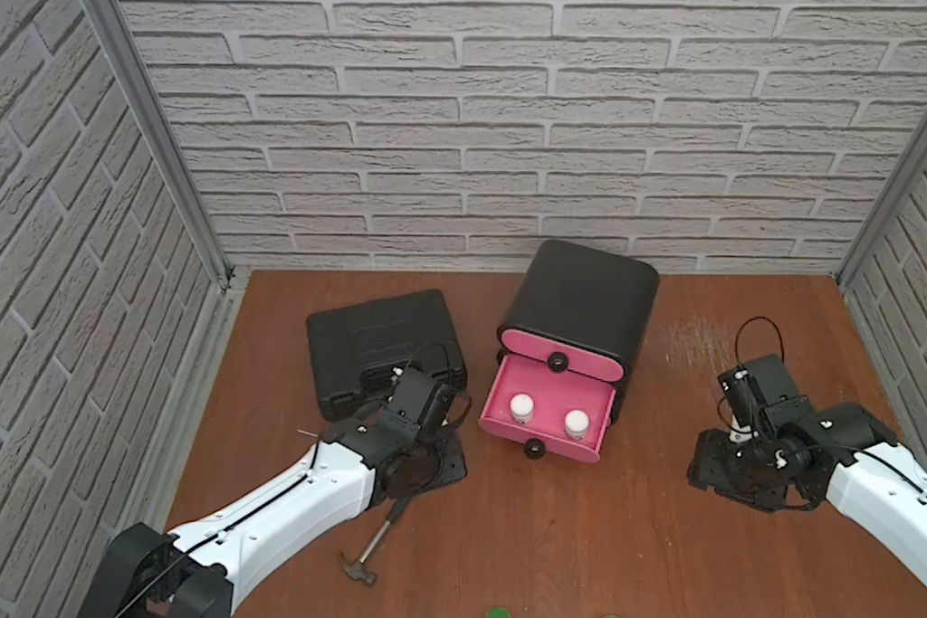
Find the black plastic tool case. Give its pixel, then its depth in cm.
(342, 345), 105.6 cm
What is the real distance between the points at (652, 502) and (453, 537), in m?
0.290
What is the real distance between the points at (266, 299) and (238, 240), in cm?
12.6
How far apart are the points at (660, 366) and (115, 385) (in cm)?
83.8
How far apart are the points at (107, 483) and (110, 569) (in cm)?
57.0
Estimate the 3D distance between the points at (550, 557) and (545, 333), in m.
0.308
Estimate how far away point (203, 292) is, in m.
1.227
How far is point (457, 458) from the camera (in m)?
0.786
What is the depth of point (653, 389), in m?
1.074
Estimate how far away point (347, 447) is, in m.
0.610
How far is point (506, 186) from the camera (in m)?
1.124
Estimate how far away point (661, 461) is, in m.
0.990
